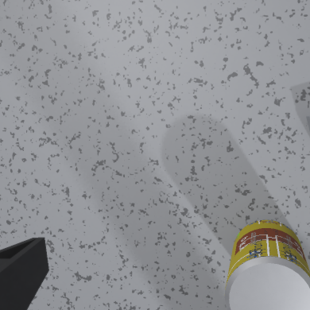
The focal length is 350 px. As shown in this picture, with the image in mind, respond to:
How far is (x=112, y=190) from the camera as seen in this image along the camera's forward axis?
416mm

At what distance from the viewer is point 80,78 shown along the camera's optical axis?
0.412m

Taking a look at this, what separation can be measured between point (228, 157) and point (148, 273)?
0.556 ft

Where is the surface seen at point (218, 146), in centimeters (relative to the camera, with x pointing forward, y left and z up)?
(37.5, -7.0, 1.0)

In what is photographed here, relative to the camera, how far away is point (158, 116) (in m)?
0.391

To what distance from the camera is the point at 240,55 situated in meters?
0.359

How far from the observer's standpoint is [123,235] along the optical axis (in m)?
0.419

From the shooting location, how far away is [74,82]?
0.415 metres

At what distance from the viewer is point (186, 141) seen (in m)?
0.385

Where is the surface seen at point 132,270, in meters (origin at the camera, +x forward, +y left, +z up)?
(0.421, 0.027, -0.140)

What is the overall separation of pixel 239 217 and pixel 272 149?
8.2cm

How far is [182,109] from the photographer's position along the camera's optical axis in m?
0.382

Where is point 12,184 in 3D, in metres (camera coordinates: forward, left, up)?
(0.454, 0.177, -0.037)

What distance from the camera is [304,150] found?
0.350m
